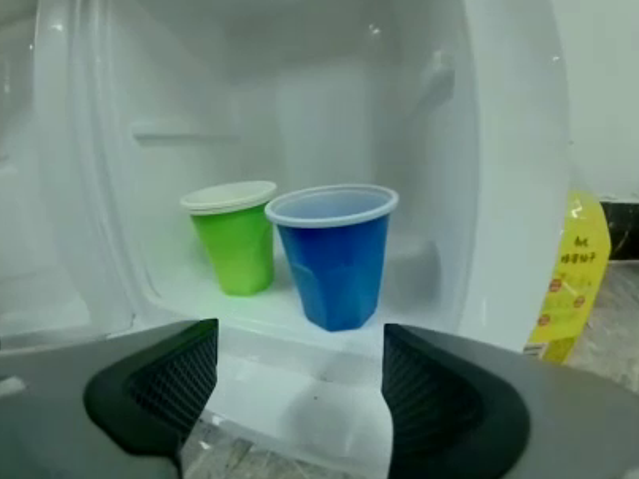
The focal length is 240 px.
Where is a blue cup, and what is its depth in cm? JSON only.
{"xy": [336, 257], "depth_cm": 11.7}
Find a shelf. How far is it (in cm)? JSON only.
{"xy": [254, 311], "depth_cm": 16.1}
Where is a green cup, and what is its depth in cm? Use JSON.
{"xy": [237, 237], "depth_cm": 16.0}
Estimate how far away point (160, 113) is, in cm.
19.8
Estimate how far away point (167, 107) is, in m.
0.204
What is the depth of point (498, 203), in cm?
7.5
